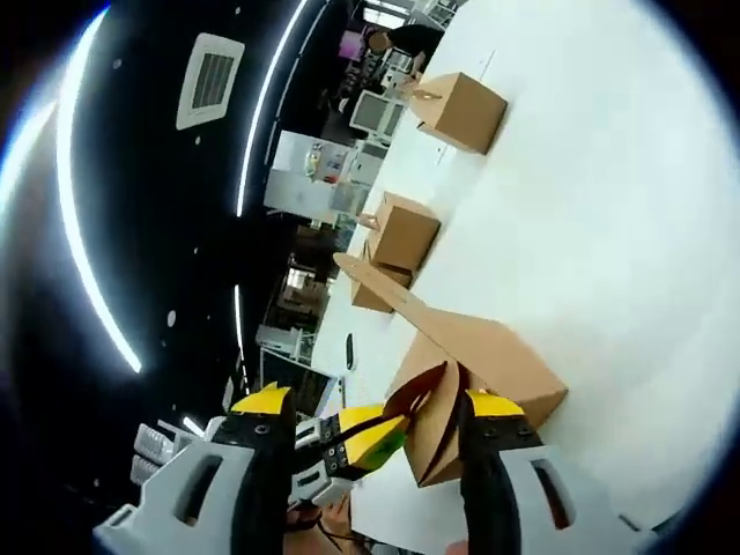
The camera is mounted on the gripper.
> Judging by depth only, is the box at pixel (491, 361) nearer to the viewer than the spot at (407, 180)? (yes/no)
Yes.
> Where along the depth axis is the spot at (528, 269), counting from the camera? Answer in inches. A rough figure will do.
7 inches.
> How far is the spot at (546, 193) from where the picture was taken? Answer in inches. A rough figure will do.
7 inches.
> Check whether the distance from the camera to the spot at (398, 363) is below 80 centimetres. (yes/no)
Yes.
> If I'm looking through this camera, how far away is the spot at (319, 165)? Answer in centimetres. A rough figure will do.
359 centimetres.
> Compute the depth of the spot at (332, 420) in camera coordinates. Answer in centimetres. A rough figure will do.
16 centimetres.
